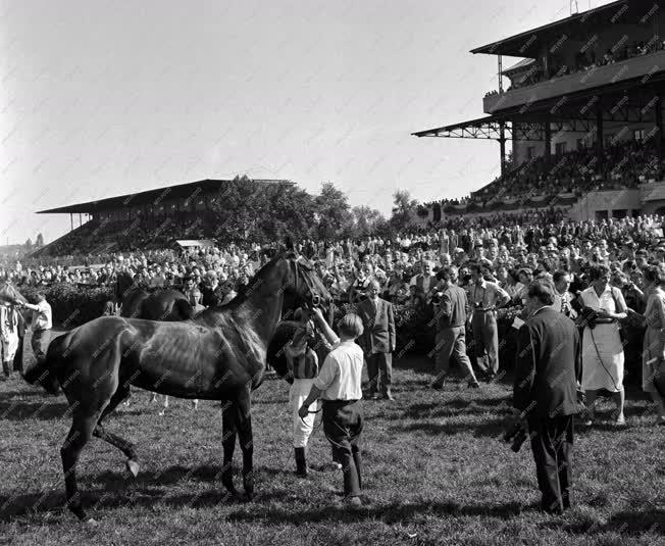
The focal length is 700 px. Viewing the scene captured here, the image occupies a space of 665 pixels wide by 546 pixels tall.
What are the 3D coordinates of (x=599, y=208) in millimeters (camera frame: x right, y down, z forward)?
(11750, -2831, 30641)

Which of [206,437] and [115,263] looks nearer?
[206,437]

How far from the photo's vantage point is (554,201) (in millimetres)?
32469

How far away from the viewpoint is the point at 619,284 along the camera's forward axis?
935cm

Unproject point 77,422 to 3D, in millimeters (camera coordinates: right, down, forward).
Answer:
(-2056, 1198, 5598)

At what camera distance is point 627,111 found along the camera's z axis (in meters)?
38.4

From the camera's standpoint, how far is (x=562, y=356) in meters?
5.31

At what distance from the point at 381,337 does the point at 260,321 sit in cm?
429

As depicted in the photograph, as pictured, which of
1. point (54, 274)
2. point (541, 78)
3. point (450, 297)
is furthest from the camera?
point (541, 78)

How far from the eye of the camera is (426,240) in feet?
87.1

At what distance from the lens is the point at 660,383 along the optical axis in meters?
7.78

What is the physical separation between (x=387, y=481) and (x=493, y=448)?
4.97 feet

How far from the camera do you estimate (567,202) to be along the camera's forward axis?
3203 centimetres

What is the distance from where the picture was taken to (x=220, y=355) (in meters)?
6.05

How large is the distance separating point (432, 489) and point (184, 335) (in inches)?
101

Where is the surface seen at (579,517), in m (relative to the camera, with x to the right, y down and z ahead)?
(1.85, 1.84, 5.21)

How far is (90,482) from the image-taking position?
6.53m

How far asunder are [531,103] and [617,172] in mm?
8068

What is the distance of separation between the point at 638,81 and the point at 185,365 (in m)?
31.2

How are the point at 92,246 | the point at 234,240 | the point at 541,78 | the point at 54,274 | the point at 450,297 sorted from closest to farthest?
1. the point at 450,297
2. the point at 54,274
3. the point at 541,78
4. the point at 234,240
5. the point at 92,246

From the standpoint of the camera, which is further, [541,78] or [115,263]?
[541,78]

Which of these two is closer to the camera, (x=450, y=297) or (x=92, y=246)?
(x=450, y=297)

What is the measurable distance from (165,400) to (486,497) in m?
5.26
